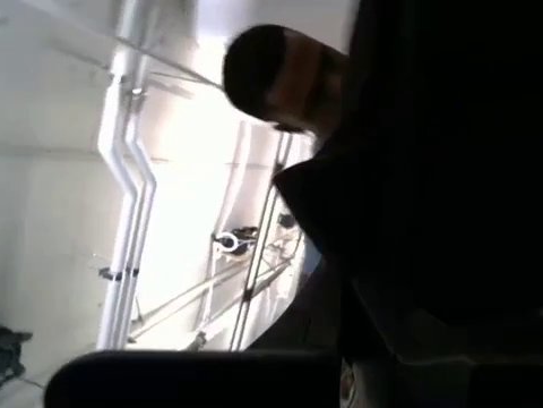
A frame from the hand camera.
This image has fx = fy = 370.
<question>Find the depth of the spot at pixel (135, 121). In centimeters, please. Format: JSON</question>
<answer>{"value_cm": 158.8}</answer>
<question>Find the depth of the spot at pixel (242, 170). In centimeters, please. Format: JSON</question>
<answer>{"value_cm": 246.7}</answer>
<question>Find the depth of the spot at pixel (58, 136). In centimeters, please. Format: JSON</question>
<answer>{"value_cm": 152.9}</answer>
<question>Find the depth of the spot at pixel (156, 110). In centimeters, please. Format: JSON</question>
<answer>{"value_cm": 181.2}</answer>
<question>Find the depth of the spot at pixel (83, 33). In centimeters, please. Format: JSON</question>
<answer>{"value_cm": 149.0}</answer>
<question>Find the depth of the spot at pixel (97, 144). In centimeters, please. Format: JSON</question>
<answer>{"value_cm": 155.9}</answer>
